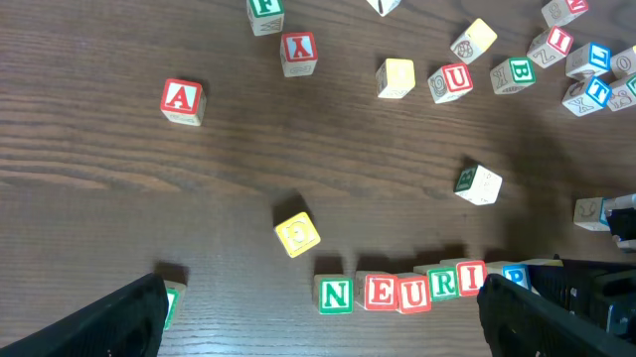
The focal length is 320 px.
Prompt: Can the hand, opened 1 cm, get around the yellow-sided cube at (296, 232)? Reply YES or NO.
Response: NO

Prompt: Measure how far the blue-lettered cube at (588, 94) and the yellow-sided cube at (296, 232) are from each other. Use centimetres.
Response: approximately 36.8 cm

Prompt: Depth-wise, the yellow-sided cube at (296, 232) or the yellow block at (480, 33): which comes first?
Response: the yellow-sided cube

